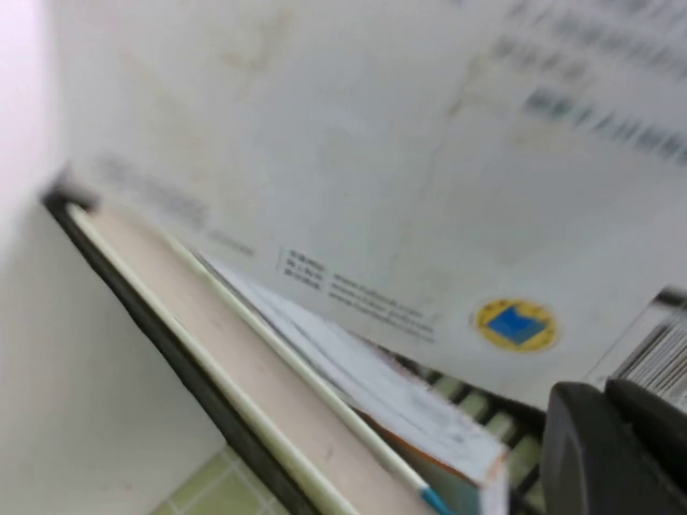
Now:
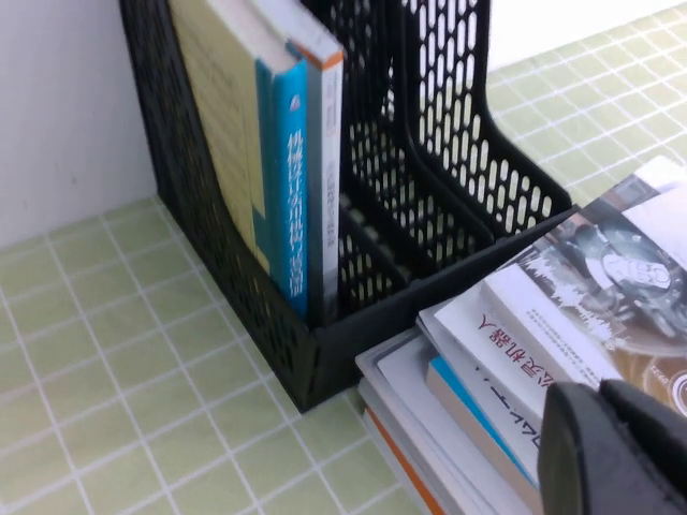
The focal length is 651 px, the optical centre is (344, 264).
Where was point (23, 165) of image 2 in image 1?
[68, 495]
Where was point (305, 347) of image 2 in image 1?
out of view
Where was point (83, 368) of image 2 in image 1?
out of view
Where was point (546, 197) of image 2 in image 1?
out of view
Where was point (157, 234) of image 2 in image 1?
[242, 500]
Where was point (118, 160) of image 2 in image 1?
[176, 433]
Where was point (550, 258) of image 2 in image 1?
out of view
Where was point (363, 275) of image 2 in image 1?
out of view
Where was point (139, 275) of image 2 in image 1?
out of view
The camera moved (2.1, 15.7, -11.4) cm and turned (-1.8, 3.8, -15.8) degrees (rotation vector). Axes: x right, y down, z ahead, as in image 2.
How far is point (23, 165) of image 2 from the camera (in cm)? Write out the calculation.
In image 1: (68, 495)
Lens distortion: small
Corrected for the turn = (68, 495) rotated by (1.8, -3.8, 15.8) degrees = (-33, 388)
Shift in y = 388 - 165 = 223 px
Pixels from centre = 388 - 264 = 124 px
Depth = (focal length · move down - pixels from centre · move ahead) / shift = (651 · 15.7 - 124 · (-11.4)) / 223 = (10220.7 - (-1413.6)) / 223 = 11634.3 / 223 = 52.2 cm
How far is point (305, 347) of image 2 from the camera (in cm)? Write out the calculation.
In image 1: out of view, so can't triangulate
Depth by eye ≈ 43.9 cm
